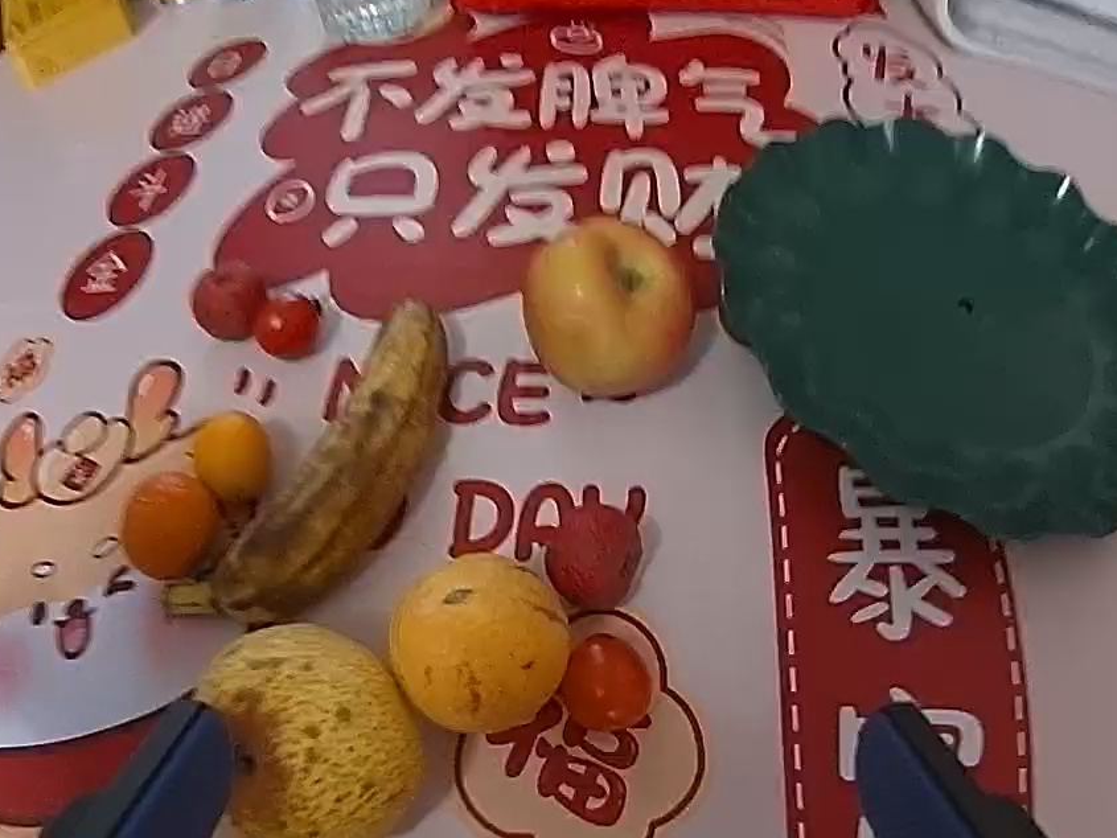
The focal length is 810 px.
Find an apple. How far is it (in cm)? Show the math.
Pixel: (610, 295)
Edges: (608, 217), (608, 397)
Size in pixels = 397 - 217 = 180 px
Actual size: about 6.7 cm
Distance from the camera = focal length * actual size / size in pixels = 810 * 6.7 / 180 = 30.1 cm
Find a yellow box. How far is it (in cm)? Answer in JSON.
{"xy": [66, 15], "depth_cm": 46.9}
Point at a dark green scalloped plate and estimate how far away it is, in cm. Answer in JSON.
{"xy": [933, 300], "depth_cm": 32.7}
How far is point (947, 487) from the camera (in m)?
0.27
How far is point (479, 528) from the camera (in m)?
0.29
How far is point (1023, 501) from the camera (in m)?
0.26
